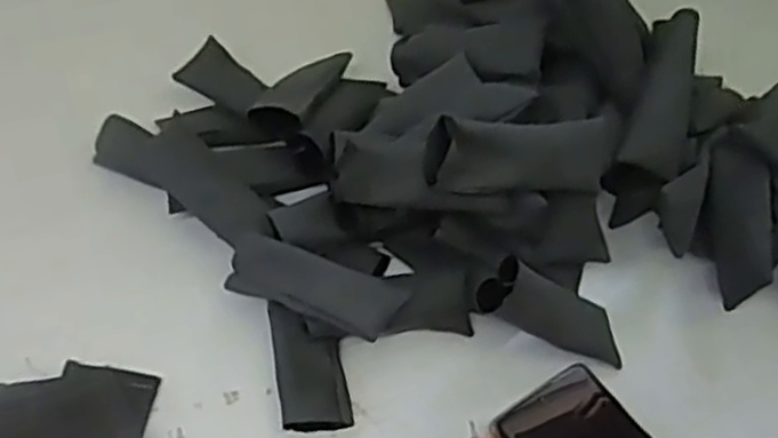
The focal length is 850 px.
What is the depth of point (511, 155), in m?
0.470
